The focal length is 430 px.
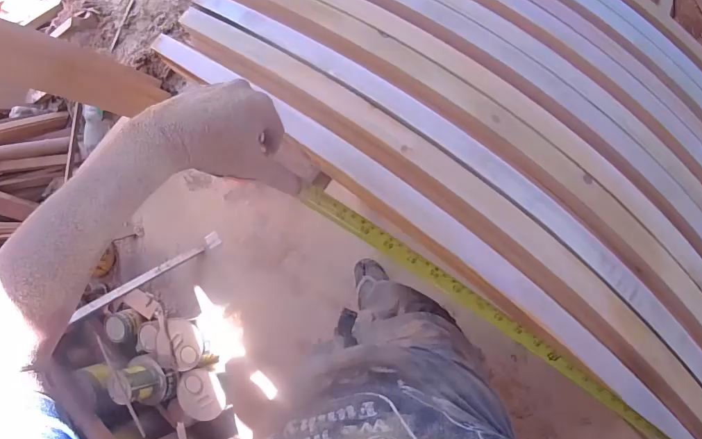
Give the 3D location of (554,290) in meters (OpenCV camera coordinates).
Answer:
(0.240, 0.078, 0.454)

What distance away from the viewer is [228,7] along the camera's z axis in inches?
21.94

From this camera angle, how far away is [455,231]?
47.3 cm

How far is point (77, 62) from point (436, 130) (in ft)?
4.679

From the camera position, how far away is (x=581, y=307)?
443mm

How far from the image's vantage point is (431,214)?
48.2 centimetres

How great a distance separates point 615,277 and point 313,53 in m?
0.478

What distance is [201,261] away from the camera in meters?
1.466

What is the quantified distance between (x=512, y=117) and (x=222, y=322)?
1205mm

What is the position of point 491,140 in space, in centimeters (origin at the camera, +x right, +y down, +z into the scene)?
(17.3, -9.6, 49.7)

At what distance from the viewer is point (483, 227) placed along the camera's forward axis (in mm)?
476

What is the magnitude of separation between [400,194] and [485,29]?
0.267 metres

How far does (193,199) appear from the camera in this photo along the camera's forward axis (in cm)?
147.4

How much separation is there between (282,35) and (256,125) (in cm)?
27.1

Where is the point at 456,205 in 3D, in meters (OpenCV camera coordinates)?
(0.123, -0.017, 0.486)

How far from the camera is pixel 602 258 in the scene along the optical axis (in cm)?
46.0

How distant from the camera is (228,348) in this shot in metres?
1.364
